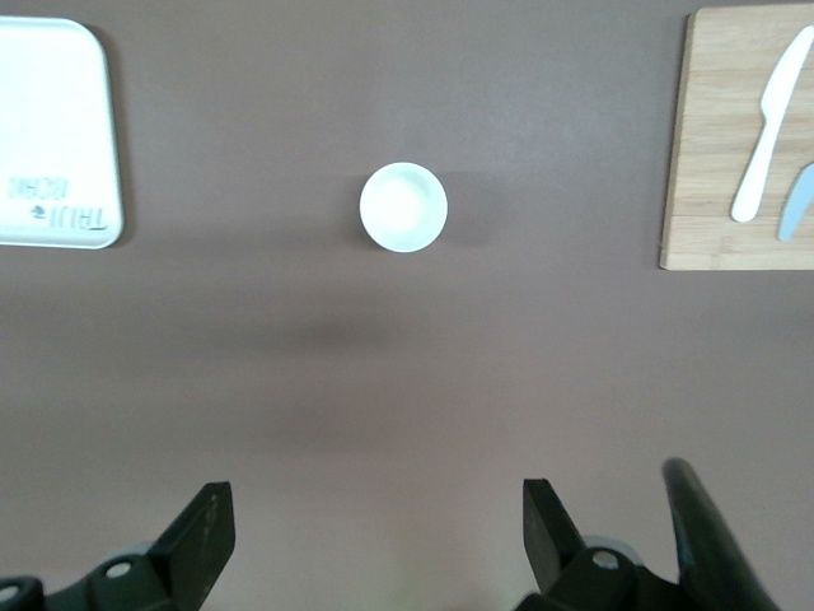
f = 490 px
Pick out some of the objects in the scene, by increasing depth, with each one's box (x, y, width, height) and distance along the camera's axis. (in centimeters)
white bowl: [360, 162, 88, 90]; 43.4 cm
wooden cutting board: [661, 4, 153, 266]; 44.4 cm
white plastic knife: [731, 25, 83, 198]; 45.0 cm
white tray: [0, 17, 123, 231]; 51.7 cm

